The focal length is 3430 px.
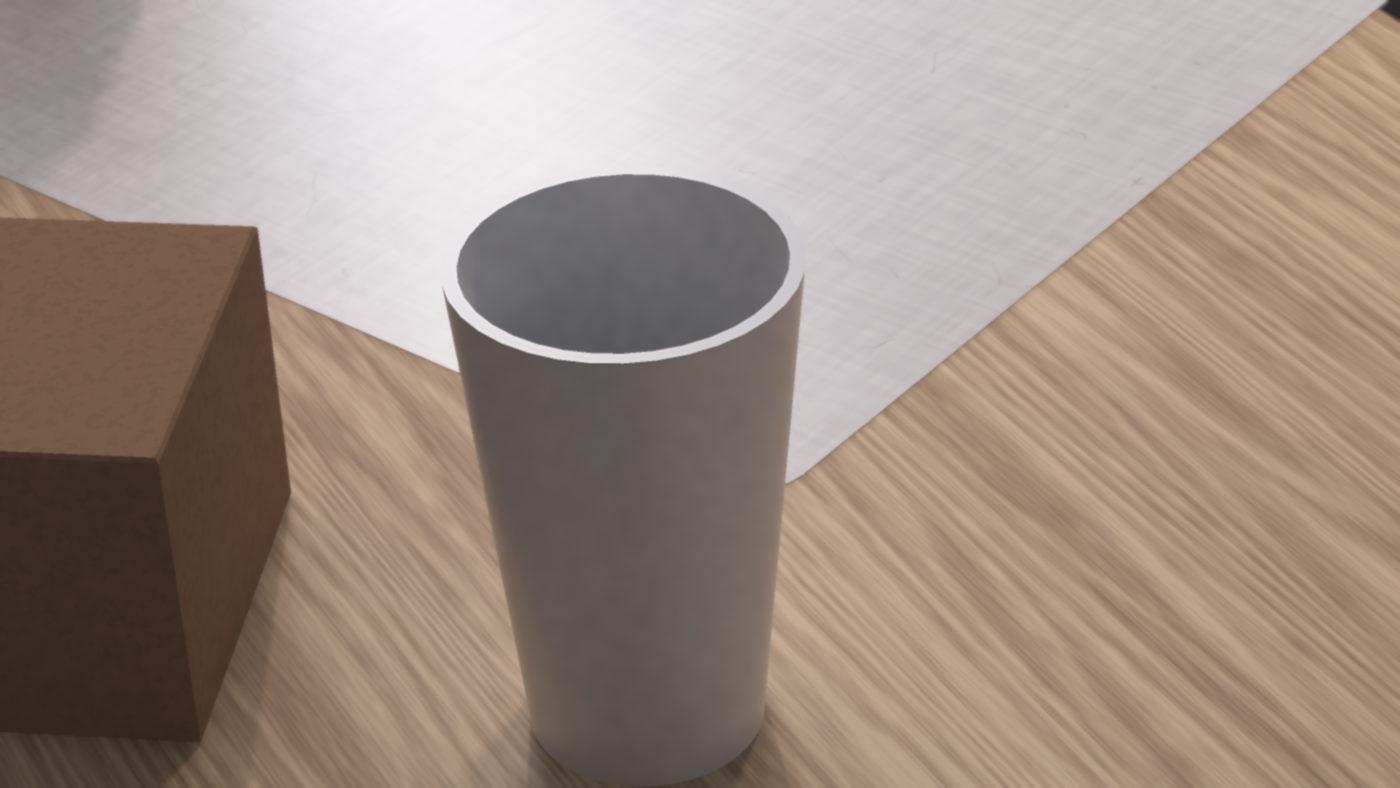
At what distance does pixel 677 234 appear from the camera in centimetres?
66.8

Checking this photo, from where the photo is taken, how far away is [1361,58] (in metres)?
0.911

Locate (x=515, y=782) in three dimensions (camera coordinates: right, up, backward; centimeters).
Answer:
(-3.7, -7.7, -68.3)

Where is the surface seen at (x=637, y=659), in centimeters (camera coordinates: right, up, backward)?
(-1.2, -5.1, -65.8)

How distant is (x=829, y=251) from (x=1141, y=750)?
0.197 meters

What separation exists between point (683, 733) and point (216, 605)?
103mm

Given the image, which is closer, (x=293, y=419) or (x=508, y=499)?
(x=508, y=499)

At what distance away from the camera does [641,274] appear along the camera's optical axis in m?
0.674

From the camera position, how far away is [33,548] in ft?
2.202

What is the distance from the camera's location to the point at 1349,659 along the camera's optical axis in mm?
706

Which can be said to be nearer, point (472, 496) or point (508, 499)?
point (508, 499)

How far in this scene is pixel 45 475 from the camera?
0.660 m

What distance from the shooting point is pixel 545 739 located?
27.06 inches

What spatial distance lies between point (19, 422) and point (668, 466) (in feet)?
0.436

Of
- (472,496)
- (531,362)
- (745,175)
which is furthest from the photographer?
(745,175)

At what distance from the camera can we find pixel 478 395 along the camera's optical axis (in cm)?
63.4

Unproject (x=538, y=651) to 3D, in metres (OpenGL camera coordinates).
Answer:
(-0.032, -0.050, -0.669)

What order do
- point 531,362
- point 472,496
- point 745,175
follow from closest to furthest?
point 531,362 < point 472,496 < point 745,175

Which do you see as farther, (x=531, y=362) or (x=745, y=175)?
(x=745, y=175)

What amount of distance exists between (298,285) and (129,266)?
0.411ft

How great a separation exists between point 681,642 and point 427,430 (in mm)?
146

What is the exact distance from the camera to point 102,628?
0.681 metres

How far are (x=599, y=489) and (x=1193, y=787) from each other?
0.138m
